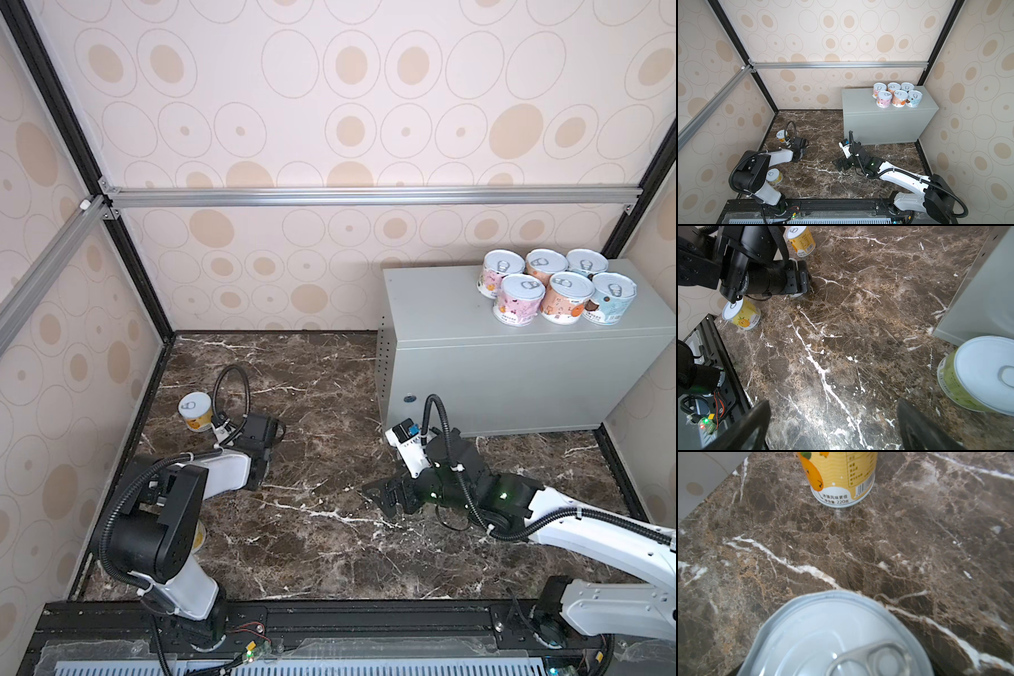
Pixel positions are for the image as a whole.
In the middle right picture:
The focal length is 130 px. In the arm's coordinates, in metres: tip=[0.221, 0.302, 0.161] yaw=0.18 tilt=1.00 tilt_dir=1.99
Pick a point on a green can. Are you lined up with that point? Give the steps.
Green can: pixel (978, 378)
Where the gripper would land if lowered vertically: (862, 405)
Gap right in the picture ~ 0.134 m
Gap up in the picture ~ 0.023 m
Picture right, in the arm's axes = (cos(yaw), sin(yaw)) = (cos(0.18), sin(0.18)) = (0.984, 0.179)
Picture up, in the arm's axes = (-sin(yaw), cos(yaw)) = (-0.179, 0.984)
Move = gap right * picture right + gap up * picture up = 0.134 * (0.984, 0.179) + 0.023 * (-0.179, 0.984) = (0.128, 0.047) m
New position = tip + move = (0.221, 0.302) + (0.128, 0.047) = (0.349, 0.349) m
Distance to move = sqrt(0.128**2 + 0.047**2) = 0.136 m
Lined up (within 0.02 m)? 0.136 >= 0.02, so no
